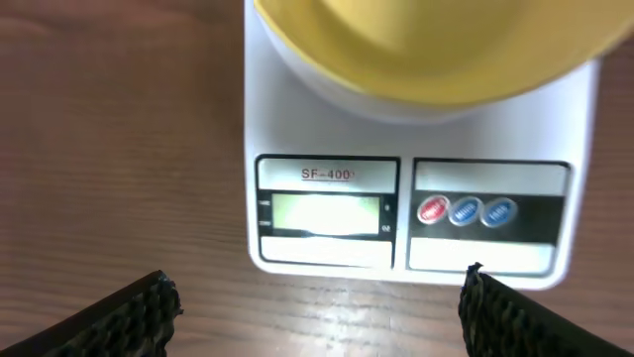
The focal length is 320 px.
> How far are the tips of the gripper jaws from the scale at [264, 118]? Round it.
From the end effector fingertips to the scale at [264, 118] it is 9cm.
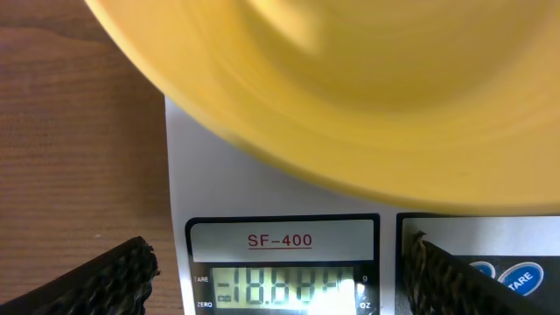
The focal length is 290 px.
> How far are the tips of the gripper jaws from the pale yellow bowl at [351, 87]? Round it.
From the end effector fingertips to the pale yellow bowl at [351, 87] it is 6cm.
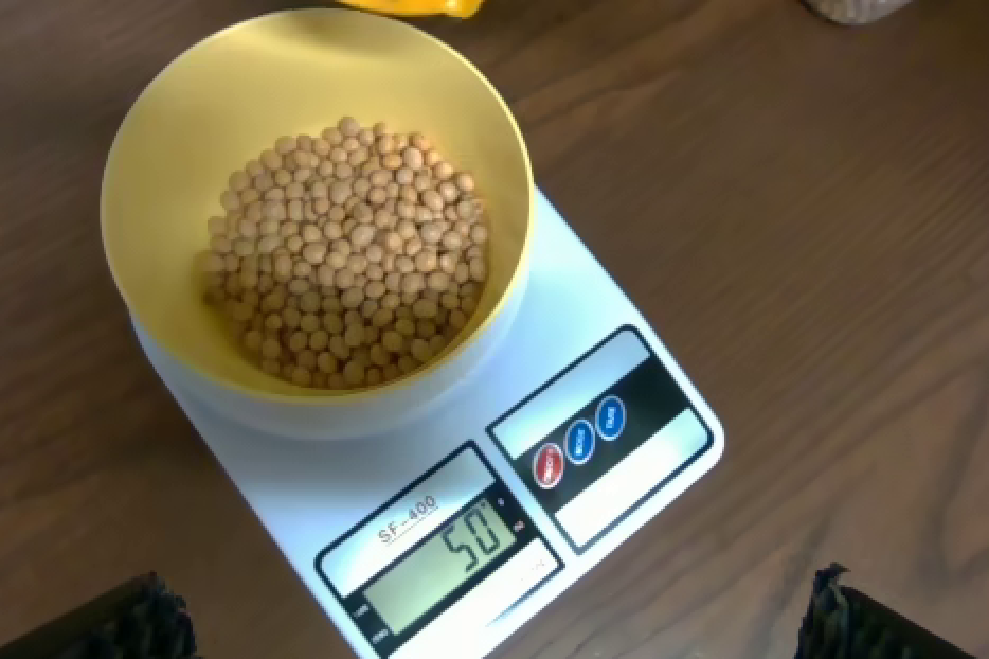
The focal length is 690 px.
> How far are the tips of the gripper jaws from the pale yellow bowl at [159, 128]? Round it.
From the end effector fingertips to the pale yellow bowl at [159, 128] it is 17cm.
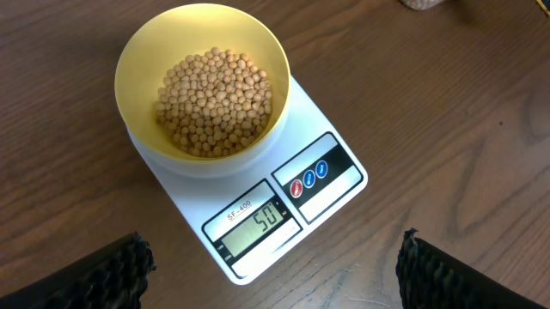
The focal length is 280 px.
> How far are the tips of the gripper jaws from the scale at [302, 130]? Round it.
From the end effector fingertips to the scale at [302, 130] it is 17cm.
